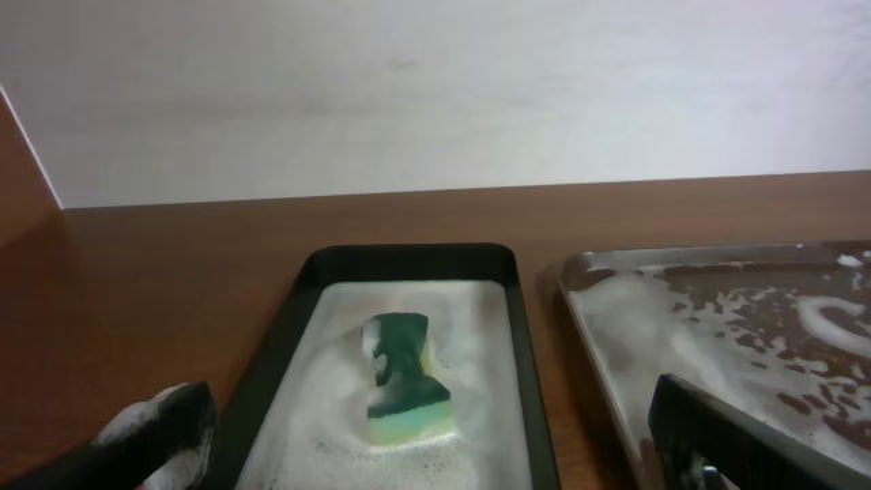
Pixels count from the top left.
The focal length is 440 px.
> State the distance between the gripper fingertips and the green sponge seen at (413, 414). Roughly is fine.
7 inches.
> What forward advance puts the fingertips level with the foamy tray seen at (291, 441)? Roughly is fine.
5 inches.
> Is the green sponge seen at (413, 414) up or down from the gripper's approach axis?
Down.
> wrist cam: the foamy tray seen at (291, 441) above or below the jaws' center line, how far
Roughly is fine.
Down 6 inches.
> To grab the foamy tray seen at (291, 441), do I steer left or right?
Left.
